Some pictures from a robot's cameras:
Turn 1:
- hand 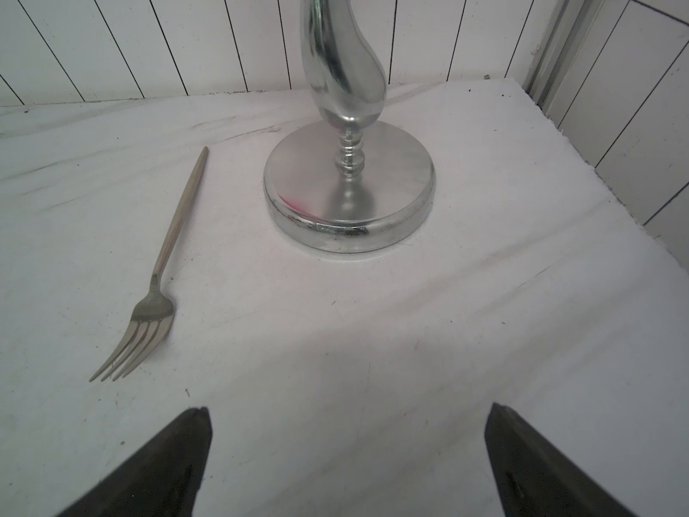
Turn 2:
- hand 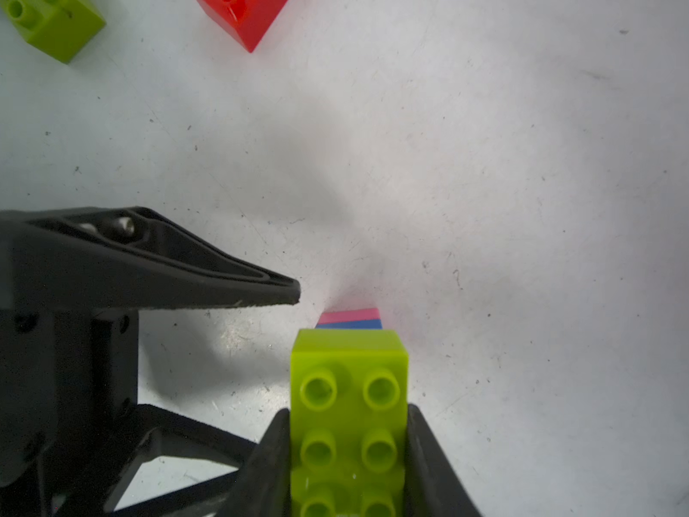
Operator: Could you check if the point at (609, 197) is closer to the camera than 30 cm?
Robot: yep
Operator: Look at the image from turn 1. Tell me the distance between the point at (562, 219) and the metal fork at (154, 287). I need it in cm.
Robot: 32.1 cm
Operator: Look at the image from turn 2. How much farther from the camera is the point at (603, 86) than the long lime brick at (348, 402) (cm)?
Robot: 6.3 cm
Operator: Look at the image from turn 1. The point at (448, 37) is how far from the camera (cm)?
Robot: 34.9 cm
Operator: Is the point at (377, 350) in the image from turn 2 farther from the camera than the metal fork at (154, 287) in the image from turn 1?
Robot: nope
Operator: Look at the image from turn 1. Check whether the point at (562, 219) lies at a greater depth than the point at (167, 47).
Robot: nope
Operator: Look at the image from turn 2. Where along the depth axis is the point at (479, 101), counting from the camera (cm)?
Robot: 14.7 cm
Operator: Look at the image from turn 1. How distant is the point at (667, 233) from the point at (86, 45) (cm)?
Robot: 60.2 cm
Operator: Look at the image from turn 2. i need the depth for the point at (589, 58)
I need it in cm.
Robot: 14.3 cm
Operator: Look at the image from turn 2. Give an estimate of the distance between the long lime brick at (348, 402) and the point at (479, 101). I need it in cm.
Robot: 14.6 cm
